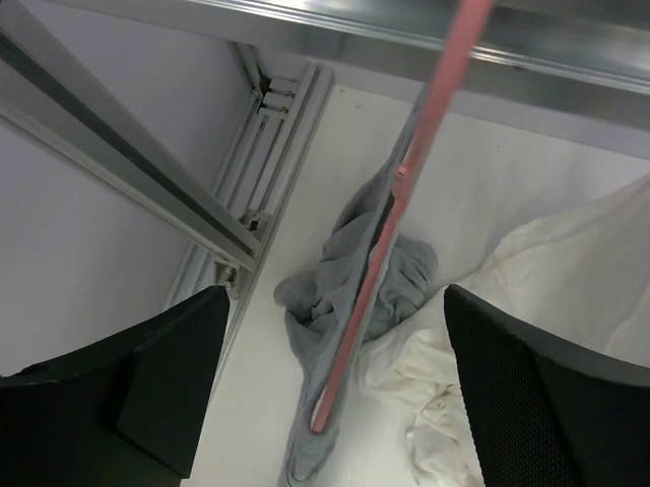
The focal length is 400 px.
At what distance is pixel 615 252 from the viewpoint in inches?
13.80

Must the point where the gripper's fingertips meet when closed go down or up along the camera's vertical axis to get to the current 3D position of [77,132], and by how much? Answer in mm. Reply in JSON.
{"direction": "up", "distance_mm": 76}

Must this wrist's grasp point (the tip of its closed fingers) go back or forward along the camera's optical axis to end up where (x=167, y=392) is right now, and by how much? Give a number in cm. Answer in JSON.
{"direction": "back", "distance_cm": 5.1}

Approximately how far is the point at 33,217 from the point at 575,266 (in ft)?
1.727

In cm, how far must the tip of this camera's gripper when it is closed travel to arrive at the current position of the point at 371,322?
34.0

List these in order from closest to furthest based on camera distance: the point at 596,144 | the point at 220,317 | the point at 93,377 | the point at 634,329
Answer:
the point at 93,377 → the point at 220,317 → the point at 634,329 → the point at 596,144

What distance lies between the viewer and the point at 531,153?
0.569 meters

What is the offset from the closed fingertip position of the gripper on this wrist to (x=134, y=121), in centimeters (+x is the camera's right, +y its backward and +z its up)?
(-11.7, -8.4, 9.2)

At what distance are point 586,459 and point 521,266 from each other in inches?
17.90

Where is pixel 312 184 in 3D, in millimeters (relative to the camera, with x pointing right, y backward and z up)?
(-26, -583, 88)

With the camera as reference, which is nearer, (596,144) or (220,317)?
(220,317)

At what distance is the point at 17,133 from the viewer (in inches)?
7.74

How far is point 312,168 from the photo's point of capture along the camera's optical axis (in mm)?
589

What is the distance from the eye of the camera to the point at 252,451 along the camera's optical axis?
0.497 meters

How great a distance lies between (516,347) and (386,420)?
451 millimetres

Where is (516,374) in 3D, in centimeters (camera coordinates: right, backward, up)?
(4.2, -8.9, -3.0)

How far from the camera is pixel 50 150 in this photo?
0.216 metres

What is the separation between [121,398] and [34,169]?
34.2cm

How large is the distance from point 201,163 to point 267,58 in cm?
19.6

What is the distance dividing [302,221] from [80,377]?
19.89 inches

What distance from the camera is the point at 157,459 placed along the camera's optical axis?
0.305 feet

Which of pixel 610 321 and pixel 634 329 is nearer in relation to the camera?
pixel 634 329

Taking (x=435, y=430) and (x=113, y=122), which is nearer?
(x=113, y=122)

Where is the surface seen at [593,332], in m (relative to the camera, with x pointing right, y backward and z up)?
(0.232, -0.346, -0.078)

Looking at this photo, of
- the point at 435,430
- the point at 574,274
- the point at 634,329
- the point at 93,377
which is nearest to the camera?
the point at 93,377

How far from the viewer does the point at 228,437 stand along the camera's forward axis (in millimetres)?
503

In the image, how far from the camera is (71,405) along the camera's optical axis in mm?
64
